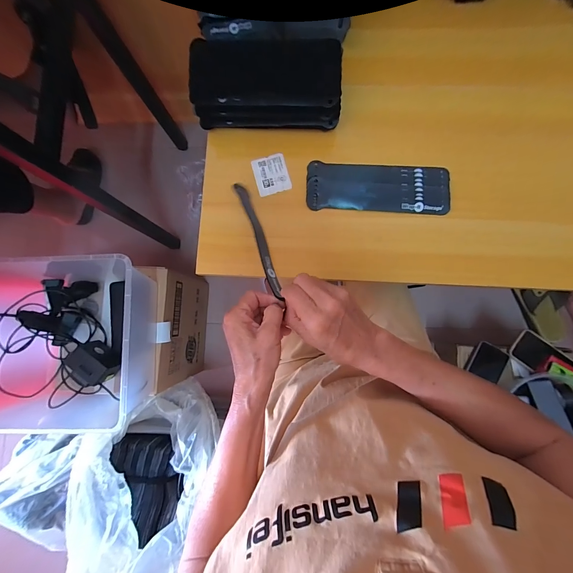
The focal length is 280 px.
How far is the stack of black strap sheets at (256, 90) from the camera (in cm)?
39.7
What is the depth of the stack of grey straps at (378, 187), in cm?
40.5
